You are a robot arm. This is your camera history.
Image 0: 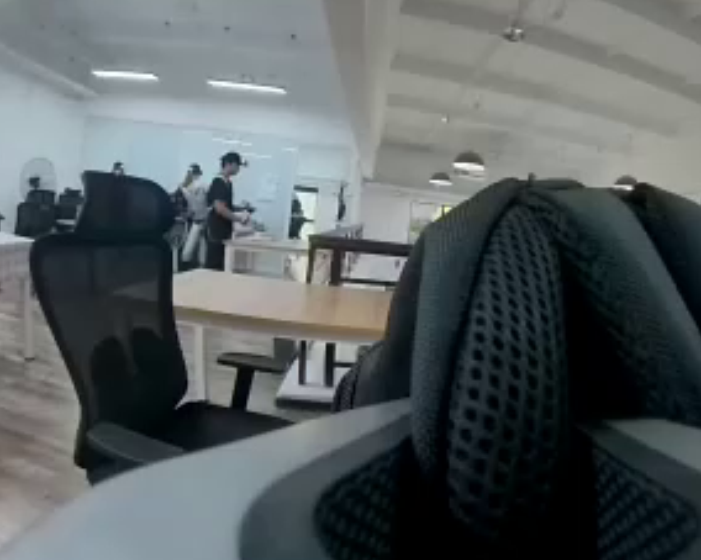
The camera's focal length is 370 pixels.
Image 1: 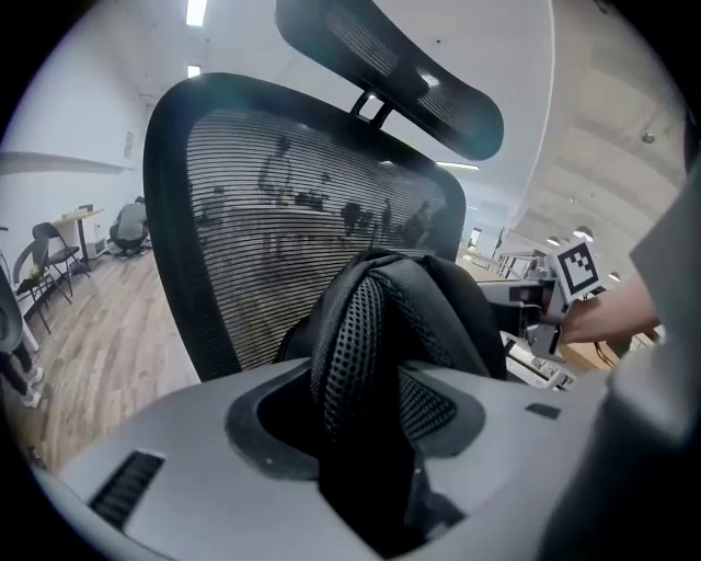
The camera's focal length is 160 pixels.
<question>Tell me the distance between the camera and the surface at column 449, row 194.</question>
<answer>approximately 0.31 metres</answer>
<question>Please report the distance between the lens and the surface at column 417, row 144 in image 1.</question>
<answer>approximately 4.33 metres</answer>
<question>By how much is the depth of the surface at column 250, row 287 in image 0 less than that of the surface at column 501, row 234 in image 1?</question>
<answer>1.84 metres</answer>
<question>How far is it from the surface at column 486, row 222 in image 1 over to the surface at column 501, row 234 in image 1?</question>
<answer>approximately 0.75 metres</answer>
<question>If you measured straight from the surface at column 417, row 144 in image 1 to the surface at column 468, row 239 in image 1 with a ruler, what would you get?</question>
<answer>approximately 3.57 metres</answer>
